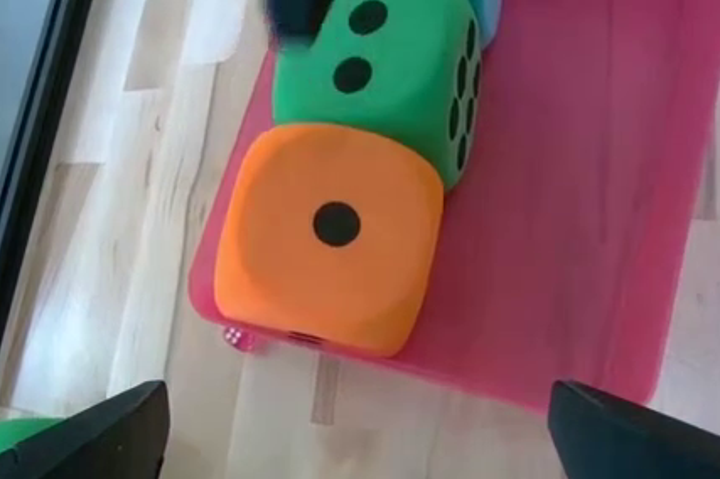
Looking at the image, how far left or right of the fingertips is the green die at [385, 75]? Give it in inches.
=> right: 0.7 inches
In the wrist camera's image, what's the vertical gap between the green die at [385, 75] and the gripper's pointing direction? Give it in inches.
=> up: 2.7 inches
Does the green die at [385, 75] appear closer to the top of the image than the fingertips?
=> yes
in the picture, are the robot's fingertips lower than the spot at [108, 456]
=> no
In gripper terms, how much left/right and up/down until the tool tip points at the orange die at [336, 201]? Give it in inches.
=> left: 0.1 inches, up: 0.9 inches
